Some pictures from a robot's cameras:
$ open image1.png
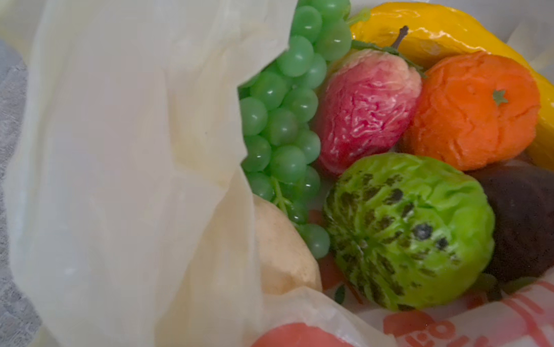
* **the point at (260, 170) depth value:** 0.17m
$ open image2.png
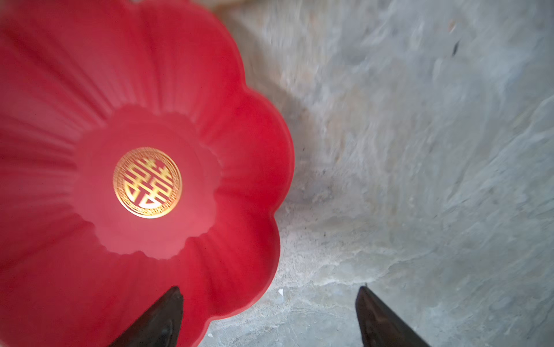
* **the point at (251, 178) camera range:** 0.17m
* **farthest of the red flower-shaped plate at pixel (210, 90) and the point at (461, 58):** the point at (461, 58)
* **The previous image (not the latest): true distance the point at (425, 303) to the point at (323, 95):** 0.11m
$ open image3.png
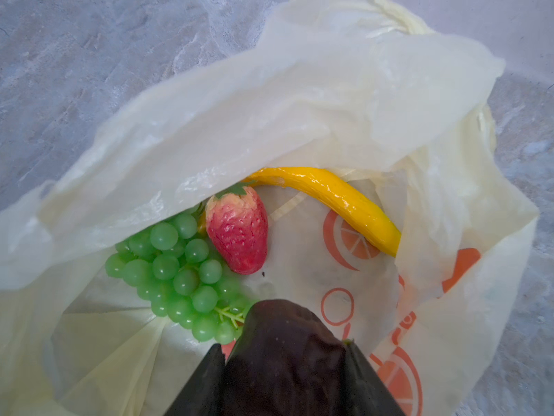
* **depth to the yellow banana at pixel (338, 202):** 0.21m
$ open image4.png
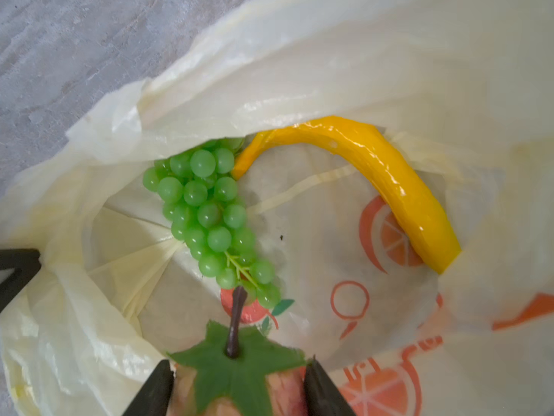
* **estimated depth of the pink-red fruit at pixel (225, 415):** 0.06m
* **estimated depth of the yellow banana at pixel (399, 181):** 0.20m
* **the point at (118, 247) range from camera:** 0.21m
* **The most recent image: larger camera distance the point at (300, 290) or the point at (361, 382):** the point at (300, 290)
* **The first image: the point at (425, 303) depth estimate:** 0.16m
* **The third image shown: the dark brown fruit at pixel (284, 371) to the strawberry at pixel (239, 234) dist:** 0.12m
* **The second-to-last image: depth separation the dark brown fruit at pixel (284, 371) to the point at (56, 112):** 0.20m
